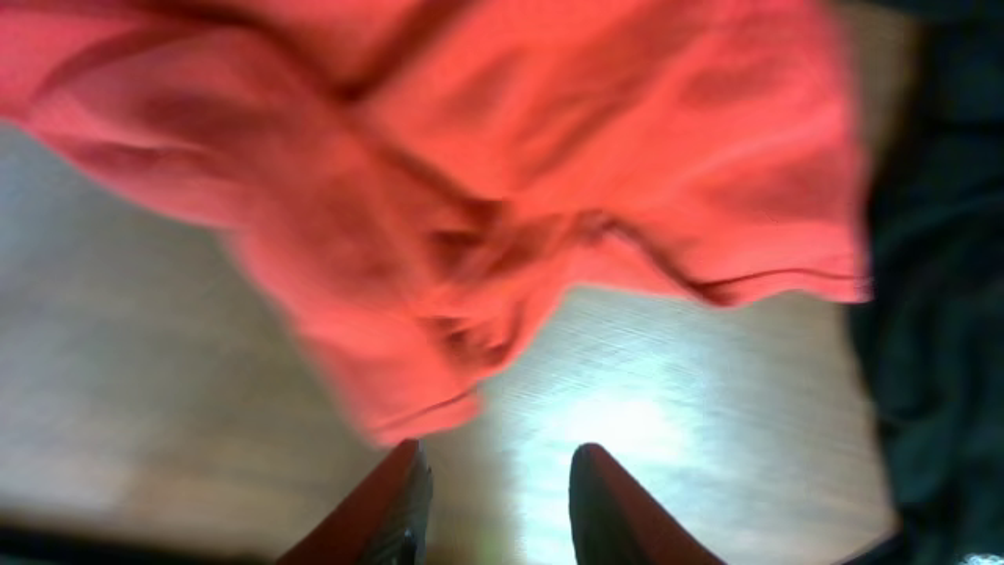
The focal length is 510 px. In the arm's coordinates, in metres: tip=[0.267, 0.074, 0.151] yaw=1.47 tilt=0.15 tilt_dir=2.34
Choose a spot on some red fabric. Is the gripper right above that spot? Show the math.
Red fabric: at (444, 157)
Where the gripper would land: (469, 261)
Error right in the image ≈ -0.010 m
Error up in the image ≈ 0.045 m
Image right, in the arm's axes = (cos(yaw), sin(yaw)) = (cos(1.47), sin(1.47)) = (0.101, 0.995)
Image up, in the arm's axes = (-sin(yaw), cos(yaw)) = (-0.995, 0.101)
Move = error right × image right + error up × image up = -0.010 × (0.101, 0.995) + 0.045 × (-0.995, 0.101) = (-0.046, -0.005) m
Goal = tip + move = (0.267, 0.074) + (-0.046, -0.005) = (0.221, 0.069) m
Distance to move = √((-0.046)² + (-0.005)²) = 0.046 m
Lined up (within 0.02 m)? 0.046 ≥ 0.02, so no
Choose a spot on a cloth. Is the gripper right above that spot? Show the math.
Cloth: at (929, 327)
Where the gripper would land: (469, 261)
Error right in the image ≈ 0.234 m
Error up in the image ≈ -0.039 m
Image right, in the arm's axes = (cos(yaw), sin(yaw)) = (cos(1.47), sin(1.47)) = (0.101, 0.995)
Image up, in the arm's axes = (-sin(yaw), cos(yaw)) = (-0.995, 0.101)
Move = error right × image right + error up × image up = 0.234 × (0.101, 0.995) + (-0.039) × (-0.995, 0.101) = (0.062, 0.229) m
Goal = tip + move = (0.267, 0.074) + (0.062, 0.229) = (0.329, 0.303) m
Distance to move = √(0.062² + 0.229²) = 0.237 m
Lined up (within 0.02 m)? 0.237 ≥ 0.02, so no
